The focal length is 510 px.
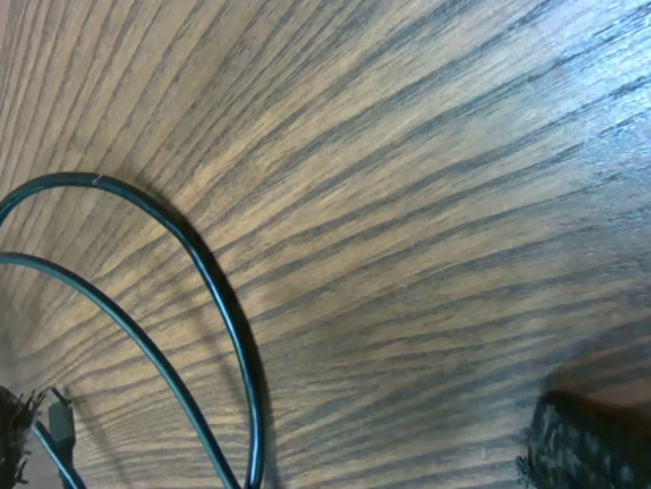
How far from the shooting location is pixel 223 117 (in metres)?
0.13

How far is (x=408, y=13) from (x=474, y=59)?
0.02 meters

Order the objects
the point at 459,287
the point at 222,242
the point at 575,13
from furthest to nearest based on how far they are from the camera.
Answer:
the point at 222,242, the point at 459,287, the point at 575,13

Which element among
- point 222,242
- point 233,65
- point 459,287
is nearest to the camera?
point 459,287

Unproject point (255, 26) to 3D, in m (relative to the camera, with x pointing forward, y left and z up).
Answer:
(0.118, 0.017, 0.051)

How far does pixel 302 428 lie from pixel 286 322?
0.105 feet

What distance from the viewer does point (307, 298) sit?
0.13 m

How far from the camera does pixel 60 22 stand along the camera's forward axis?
0.17m

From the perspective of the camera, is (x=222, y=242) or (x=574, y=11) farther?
(x=222, y=242)

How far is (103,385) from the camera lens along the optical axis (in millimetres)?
222

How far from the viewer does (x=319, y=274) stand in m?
0.13

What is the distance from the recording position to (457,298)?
0.10 meters

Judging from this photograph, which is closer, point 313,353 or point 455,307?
point 455,307

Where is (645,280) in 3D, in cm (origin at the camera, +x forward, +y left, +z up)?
(8.5, -5.0, -0.6)

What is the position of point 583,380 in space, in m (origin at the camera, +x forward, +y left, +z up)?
(0.095, -0.045, -0.024)

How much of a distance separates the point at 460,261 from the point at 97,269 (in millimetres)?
151

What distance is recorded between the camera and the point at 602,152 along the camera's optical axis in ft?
0.27

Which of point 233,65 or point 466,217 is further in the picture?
point 233,65

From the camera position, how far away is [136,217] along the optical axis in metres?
0.17

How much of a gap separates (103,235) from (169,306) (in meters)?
0.04

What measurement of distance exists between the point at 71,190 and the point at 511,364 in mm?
170

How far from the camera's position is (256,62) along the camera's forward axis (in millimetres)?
120

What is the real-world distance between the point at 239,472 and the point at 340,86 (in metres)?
0.13
